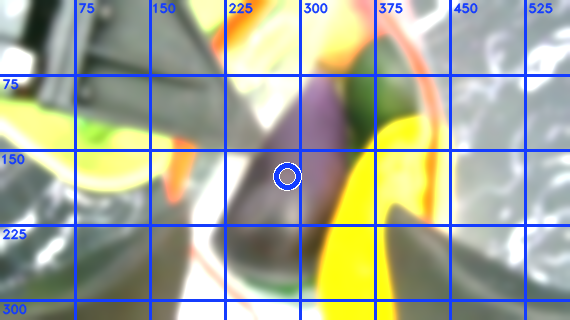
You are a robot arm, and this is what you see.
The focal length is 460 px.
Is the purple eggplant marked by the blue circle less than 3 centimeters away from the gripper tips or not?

No.

